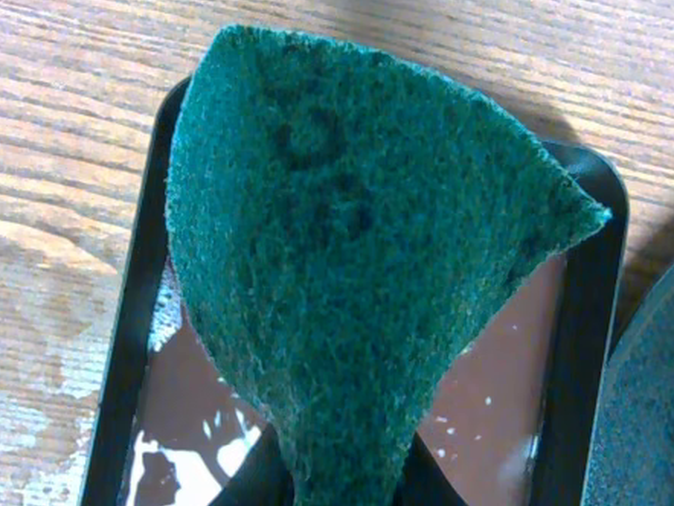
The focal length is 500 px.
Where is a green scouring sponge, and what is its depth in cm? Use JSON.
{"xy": [374, 203], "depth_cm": 6.6}
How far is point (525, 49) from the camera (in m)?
0.239
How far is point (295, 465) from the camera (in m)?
0.067
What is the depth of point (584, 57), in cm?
24.2
